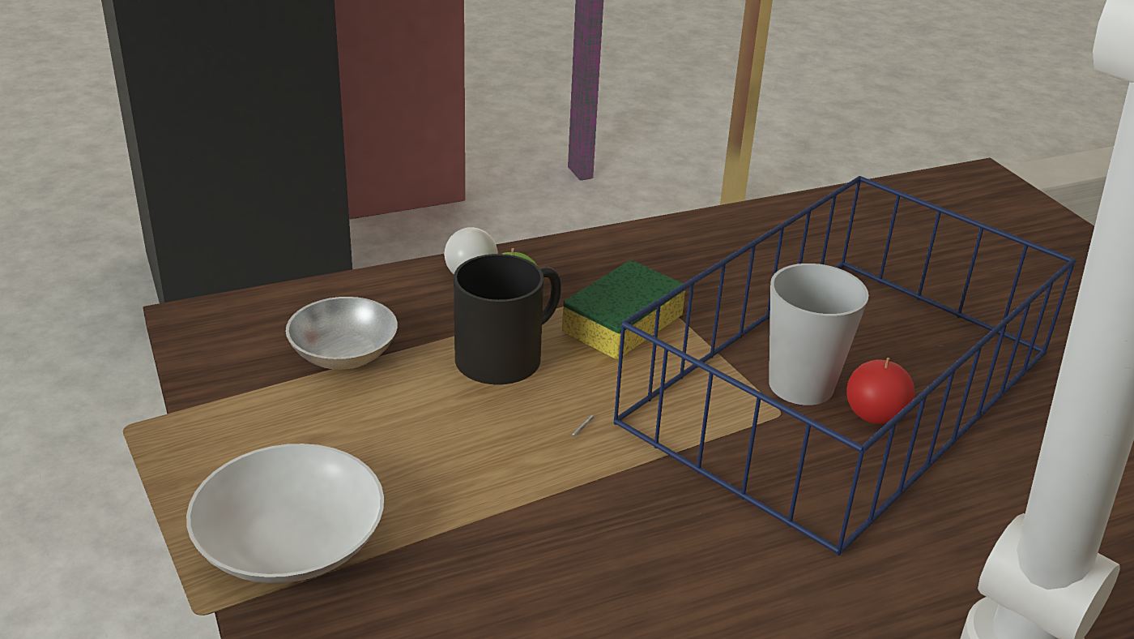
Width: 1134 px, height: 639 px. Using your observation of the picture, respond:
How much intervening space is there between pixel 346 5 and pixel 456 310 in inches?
74.72

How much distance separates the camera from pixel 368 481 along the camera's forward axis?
988 millimetres

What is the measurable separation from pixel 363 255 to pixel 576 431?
6.559 ft

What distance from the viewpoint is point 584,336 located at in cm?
120.7

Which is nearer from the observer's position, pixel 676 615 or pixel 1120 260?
pixel 1120 260

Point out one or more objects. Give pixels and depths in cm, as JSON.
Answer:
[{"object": "bowl", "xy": [285, 512], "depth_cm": 99.0}]

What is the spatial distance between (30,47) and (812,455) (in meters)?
3.68

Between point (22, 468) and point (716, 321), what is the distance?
1663 mm

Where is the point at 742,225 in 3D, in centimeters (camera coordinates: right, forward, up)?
(20.7, 143.0, 11.1)

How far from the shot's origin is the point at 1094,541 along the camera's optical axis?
2.557ft

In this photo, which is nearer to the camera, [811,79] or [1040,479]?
[1040,479]

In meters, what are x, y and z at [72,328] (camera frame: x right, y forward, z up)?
(-1.101, 2.699, -0.019)

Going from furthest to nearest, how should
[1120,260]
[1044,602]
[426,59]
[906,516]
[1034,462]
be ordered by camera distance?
1. [426,59]
2. [1034,462]
3. [906,516]
4. [1044,602]
5. [1120,260]

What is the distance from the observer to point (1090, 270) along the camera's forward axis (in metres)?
0.65

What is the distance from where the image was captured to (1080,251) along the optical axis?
1410 mm

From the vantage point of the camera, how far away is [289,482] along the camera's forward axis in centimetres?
100.9

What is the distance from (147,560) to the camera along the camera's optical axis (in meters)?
2.13

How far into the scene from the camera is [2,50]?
3976mm
